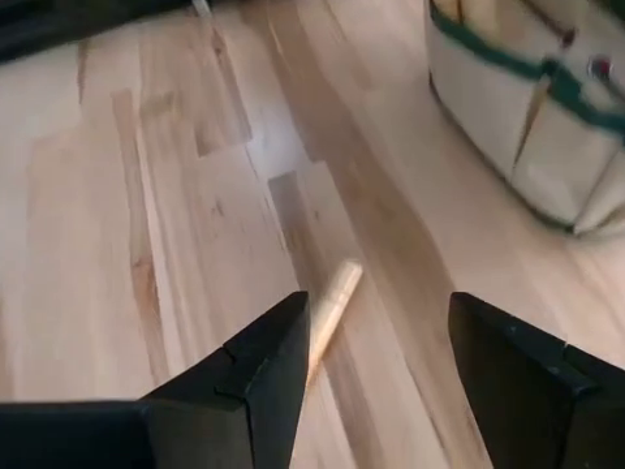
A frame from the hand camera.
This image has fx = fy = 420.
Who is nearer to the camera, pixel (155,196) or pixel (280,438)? Depth-wise, of pixel (155,196) and pixel (280,438), the nearer is pixel (280,438).
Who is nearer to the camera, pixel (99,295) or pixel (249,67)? Depth-wise, of pixel (99,295) and pixel (249,67), the nearer is pixel (99,295).
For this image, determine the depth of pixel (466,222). The camera sees pixel (466,222) at a depth of 26.3 centimetres.
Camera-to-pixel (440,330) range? Relative to the camera, pixel (440,330) sits at a depth of 23.7 centimetres.
